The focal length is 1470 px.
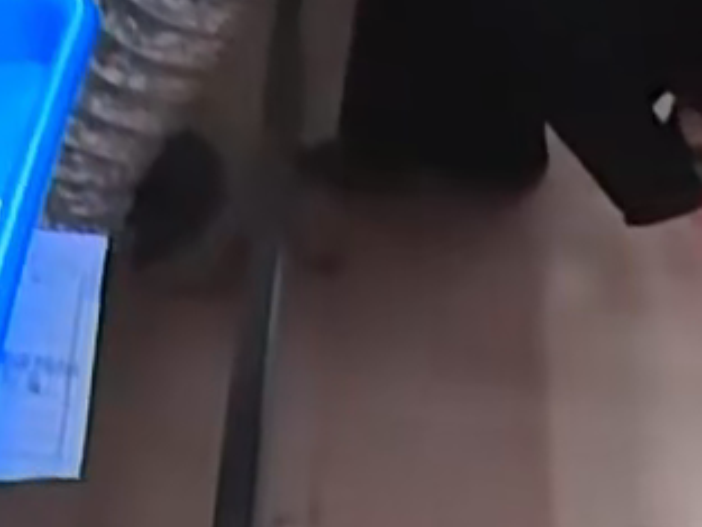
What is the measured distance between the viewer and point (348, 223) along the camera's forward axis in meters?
1.50

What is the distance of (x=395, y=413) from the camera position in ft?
4.30

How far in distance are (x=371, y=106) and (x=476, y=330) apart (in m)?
0.24

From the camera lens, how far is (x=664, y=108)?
1.15 metres

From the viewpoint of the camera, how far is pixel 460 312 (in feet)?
4.55

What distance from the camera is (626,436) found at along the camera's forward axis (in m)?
1.26

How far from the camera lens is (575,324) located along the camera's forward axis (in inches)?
53.36

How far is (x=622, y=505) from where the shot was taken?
1194mm

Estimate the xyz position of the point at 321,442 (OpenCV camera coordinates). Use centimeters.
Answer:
(-2.4, 15.4, 127.3)

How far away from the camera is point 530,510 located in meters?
1.20

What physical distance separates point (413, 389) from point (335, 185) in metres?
0.27

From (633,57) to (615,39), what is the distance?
0.03m

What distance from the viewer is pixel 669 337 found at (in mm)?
1337

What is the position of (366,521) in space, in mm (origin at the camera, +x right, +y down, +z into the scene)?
(13, 213, 1220)

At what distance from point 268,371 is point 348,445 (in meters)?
0.10

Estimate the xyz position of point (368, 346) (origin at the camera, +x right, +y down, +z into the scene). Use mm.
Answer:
(17, 78, 1380)

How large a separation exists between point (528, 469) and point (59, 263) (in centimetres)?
82.7
